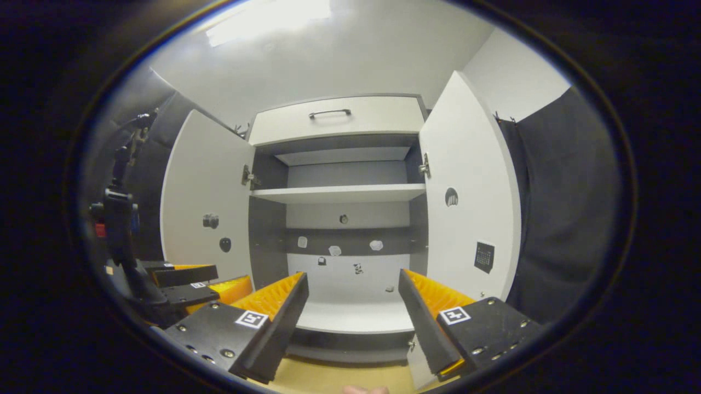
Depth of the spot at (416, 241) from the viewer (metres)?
0.520 m.

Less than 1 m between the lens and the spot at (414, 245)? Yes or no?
Yes.

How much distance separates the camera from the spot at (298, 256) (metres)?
0.645 m.

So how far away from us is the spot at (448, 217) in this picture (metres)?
0.288 m.

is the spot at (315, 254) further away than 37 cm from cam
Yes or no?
Yes.

